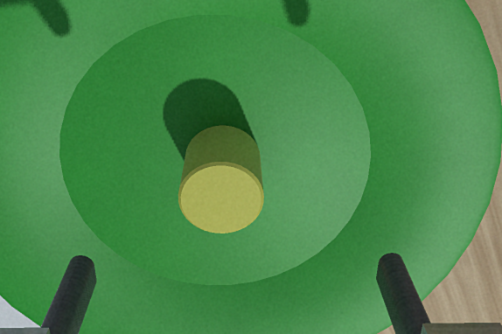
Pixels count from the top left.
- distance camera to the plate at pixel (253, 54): 19 cm.
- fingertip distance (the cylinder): 5 cm.
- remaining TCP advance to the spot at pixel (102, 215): 8 cm.
